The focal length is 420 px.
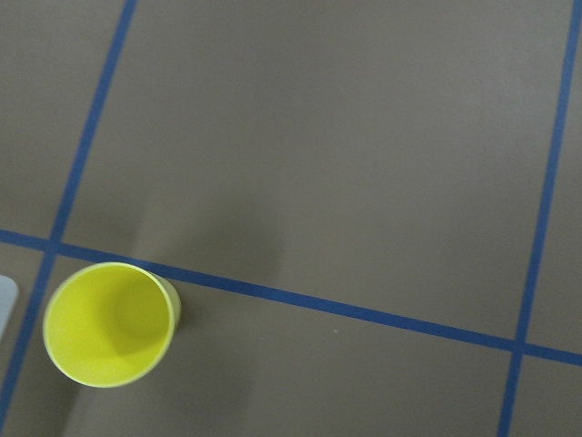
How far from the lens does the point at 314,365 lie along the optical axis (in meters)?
0.339

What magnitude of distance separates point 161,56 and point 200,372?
0.851 ft

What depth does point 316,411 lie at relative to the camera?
33.6 centimetres

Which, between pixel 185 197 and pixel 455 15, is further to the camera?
pixel 455 15

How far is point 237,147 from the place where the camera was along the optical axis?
13.82 inches

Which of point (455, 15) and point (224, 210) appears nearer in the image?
point (224, 210)

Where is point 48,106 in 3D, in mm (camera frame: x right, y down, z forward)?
(-197, -93, 342)

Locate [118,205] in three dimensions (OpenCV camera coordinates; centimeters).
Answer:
(-13.8, -1.3, 33.9)

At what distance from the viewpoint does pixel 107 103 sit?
1.134 feet

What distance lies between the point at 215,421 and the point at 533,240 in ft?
0.995

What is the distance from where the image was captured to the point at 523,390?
35.1cm

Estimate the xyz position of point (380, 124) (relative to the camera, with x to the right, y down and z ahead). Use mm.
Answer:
(76, -83, 363)

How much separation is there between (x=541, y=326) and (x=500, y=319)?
0.037m

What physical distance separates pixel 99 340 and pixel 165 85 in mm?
206

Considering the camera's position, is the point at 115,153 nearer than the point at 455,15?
Yes

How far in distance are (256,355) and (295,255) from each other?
3.35 inches

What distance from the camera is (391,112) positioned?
1.196 ft

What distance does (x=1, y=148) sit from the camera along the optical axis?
33.5cm

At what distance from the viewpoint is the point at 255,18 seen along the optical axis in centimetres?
36.2

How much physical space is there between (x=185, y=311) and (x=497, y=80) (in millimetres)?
334

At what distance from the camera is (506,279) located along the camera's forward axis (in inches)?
14.13
